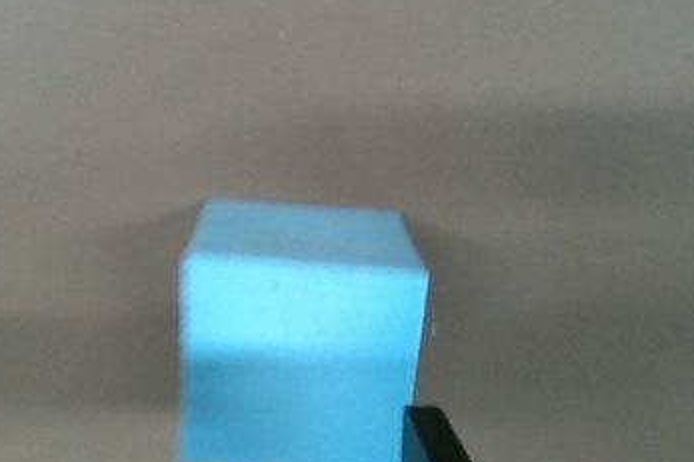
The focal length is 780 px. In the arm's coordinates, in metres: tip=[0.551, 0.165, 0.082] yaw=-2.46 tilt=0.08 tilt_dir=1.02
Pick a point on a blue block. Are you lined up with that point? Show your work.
Blue block: pixel (301, 297)
Where the gripper would land: (199, 357)
Gap right in the image ≈ 0.025 m
Gap up in the image ≈ 0.017 m
Image right, in the arm's axes = (cos(yaw), sin(yaw)) = (cos(-2.46), sin(-2.46)) = (-0.777, -0.630)
Image up, in the arm's axes = (-sin(yaw), cos(yaw)) = (0.630, -0.777)
Move = gap right · image right + gap up · image up = 0.025 · (-0.777, -0.630) + 0.017 · (0.630, -0.777) = (-0.009, -0.029) m
New position = tip + move = (0.551, 0.165) + (-0.009, -0.029) = (0.542, 0.136) m
Length of the move = √((-0.009)² + (-0.029)²) = 0.030 m
Lined up (within 0.02 m)? 0.030 ≥ 0.02, so no
